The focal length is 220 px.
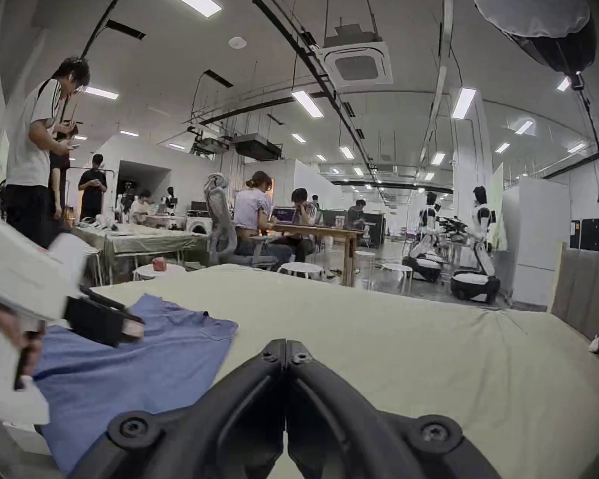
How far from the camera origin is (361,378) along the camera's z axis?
1.258ft

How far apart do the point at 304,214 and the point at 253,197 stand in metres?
0.759

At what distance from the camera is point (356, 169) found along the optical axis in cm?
734.7

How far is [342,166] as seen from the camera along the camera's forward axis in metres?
7.450

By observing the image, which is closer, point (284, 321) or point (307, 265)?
point (284, 321)

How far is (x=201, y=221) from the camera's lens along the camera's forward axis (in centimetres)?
270.9

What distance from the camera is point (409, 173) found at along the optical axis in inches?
271.42

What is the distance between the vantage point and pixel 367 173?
7310mm

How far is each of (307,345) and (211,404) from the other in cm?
50.7

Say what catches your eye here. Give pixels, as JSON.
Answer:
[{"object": "blue short-sleeved shirt", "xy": [129, 365]}]

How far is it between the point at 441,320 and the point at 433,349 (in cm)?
26.1

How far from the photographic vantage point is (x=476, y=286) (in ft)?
6.829

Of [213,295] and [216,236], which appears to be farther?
[216,236]

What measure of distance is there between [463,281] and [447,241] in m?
1.064

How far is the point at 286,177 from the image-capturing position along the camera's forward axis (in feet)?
22.827

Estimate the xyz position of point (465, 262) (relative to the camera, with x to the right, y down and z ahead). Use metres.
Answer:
(2.835, 0.371, 2.984)

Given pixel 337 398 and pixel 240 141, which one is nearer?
pixel 337 398

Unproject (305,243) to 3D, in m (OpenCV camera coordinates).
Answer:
(0.084, 0.046, 2.793)
